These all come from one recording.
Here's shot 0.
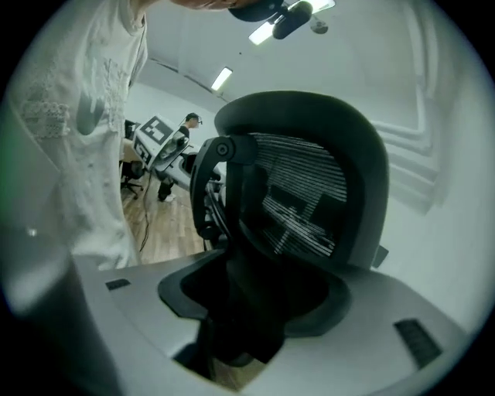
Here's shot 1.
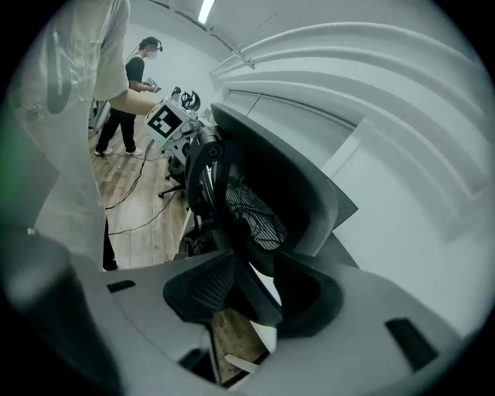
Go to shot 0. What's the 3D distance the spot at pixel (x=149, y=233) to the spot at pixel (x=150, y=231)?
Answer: 0.044 meters
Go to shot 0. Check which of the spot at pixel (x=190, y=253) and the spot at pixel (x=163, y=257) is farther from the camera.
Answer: the spot at pixel (x=190, y=253)
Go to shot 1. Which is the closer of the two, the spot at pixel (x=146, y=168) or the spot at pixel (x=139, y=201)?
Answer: the spot at pixel (x=139, y=201)
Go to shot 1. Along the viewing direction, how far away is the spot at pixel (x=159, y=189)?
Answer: 1.244 meters
